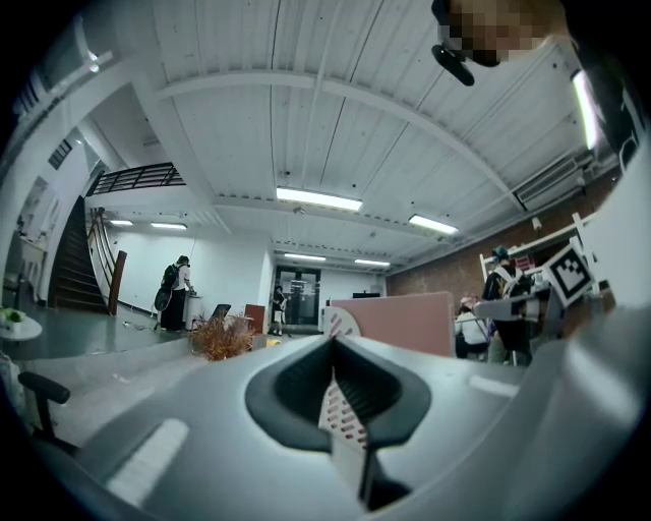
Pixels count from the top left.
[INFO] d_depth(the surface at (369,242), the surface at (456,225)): 4 feet.
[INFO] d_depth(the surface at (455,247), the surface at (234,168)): 5 feet.
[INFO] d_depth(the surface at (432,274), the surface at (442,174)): 8 feet.
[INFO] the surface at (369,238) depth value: 13 feet.
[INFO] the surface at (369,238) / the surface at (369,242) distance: 1 foot.
